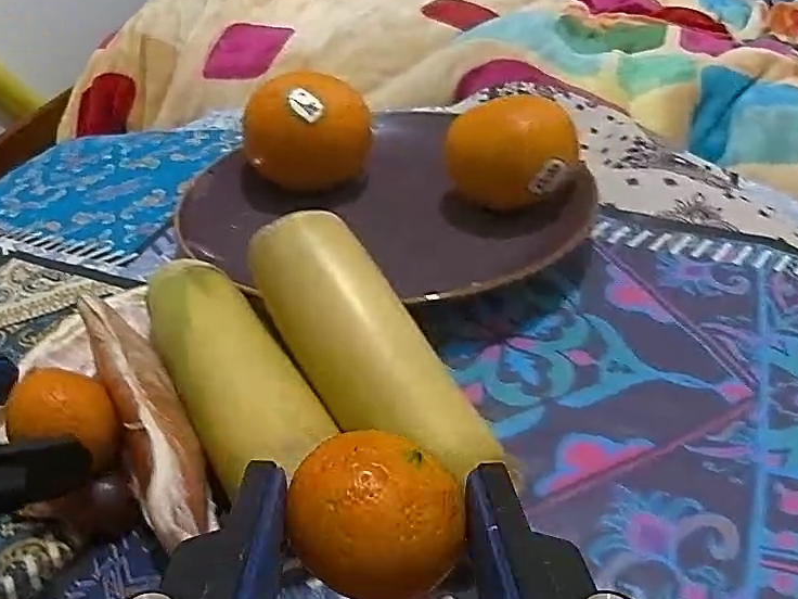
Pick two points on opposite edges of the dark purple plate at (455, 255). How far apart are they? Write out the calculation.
True size: about 19.5 cm
Opposite edges: (175, 214), (598, 203)
Size in the image = sqrt((598 - 175)^2 + (214 - 203)^2) = 423 px
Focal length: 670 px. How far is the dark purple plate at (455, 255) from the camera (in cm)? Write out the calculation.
Depth = focal length * true size / size in the image = 670 * 19.5 / 423 = 30.9 cm
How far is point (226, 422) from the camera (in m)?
0.183
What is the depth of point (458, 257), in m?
0.284
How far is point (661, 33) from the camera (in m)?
0.638
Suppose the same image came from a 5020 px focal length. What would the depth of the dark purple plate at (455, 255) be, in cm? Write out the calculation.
Depth = focal length * true size / size in the image = 5020 * 19.5 / 423 = 231.4 cm
